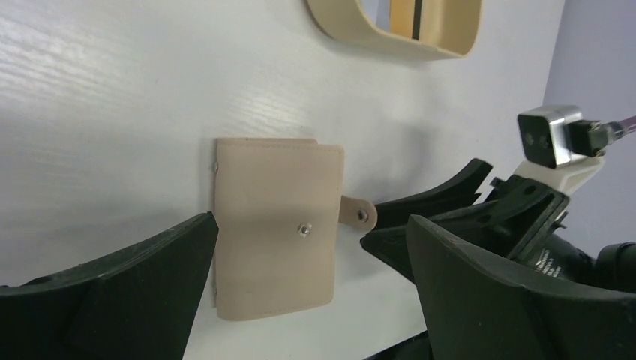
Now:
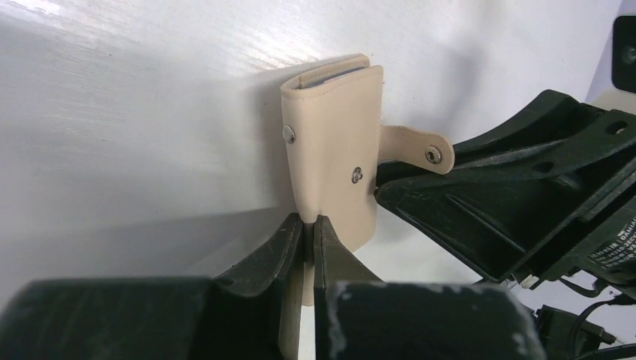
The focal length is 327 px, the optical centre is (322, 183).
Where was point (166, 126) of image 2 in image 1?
[129, 189]
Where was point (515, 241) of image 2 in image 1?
moved
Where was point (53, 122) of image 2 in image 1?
[46, 189]
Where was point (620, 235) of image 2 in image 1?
moved
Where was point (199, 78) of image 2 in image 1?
[156, 154]
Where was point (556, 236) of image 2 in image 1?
moved
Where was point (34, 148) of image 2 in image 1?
[31, 207]
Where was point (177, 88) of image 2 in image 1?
[138, 162]
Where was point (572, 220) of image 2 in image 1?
moved
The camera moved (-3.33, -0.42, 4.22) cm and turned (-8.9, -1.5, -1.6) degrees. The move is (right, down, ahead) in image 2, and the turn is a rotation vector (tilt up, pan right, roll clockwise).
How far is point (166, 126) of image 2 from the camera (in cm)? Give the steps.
Same point in image 1: (129, 189)
Lens distortion: small
Corrected for the turn = (129, 189) rotated by (8.9, 1.5, 1.6) degrees = (139, 133)
Disparity in x = 139 - 166 = -27 px
Pixels from centre = 139 - 322 = -183 px
Depth = (focal length * move right - pixels from centre * move ahead) / disparity = (327 * (-3.33) - (-183) * 4.22) / (-27) = (-1088.91 - (-772.26)) / (-27) = -316.65 / (-27) = 11.7 cm
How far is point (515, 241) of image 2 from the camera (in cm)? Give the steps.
Same point in image 1: it moved, so can't triangulate
Depth ~ 16.6 cm
